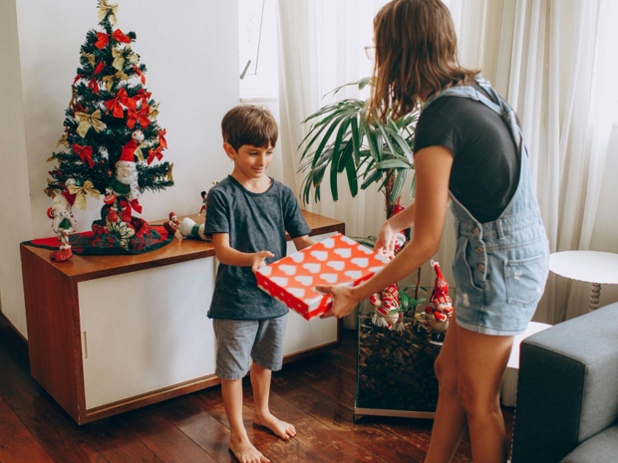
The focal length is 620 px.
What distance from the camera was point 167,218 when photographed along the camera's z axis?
8.51 ft

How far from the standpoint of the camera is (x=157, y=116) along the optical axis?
2474mm

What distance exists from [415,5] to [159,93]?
1461 mm

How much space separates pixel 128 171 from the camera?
207 cm

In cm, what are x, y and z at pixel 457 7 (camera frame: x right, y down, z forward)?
(56, -84, 232)

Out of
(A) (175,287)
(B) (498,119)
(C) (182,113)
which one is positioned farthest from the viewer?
(C) (182,113)

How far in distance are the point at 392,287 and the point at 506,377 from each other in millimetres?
543

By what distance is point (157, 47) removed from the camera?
8.01ft

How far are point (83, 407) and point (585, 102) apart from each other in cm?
197

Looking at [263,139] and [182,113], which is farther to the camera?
[182,113]

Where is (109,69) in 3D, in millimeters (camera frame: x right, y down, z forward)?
(-661, -537, 2043)

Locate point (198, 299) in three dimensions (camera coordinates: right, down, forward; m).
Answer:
(-0.39, 0.24, 2.22)

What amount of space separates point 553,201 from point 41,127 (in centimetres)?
184

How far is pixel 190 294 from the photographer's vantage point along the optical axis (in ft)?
7.21

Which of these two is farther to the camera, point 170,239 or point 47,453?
point 170,239

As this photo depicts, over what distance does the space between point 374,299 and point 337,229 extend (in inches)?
19.7

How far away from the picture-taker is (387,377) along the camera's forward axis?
2.13 metres

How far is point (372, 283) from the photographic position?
4.69 feet

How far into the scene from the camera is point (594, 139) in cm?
214

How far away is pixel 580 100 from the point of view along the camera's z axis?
7.02 ft

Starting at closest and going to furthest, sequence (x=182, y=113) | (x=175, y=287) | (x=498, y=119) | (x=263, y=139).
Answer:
1. (x=498, y=119)
2. (x=263, y=139)
3. (x=175, y=287)
4. (x=182, y=113)

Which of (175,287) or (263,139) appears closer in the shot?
(263,139)

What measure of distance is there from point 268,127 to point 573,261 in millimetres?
1088
